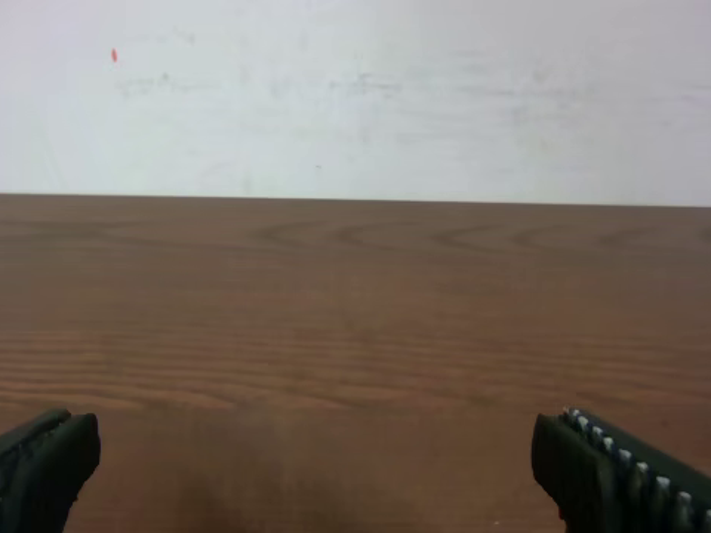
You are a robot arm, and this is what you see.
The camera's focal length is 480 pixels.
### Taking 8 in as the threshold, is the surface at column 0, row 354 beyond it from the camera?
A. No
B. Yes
B. Yes

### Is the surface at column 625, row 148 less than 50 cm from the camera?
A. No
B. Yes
A. No

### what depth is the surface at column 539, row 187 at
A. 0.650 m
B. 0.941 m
A. 0.650 m

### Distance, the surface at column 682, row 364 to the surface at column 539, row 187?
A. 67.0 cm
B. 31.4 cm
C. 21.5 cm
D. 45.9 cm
B. 31.4 cm

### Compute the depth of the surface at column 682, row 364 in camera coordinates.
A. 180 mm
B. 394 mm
B. 394 mm

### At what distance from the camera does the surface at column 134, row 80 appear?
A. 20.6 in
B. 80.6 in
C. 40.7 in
A. 20.6 in

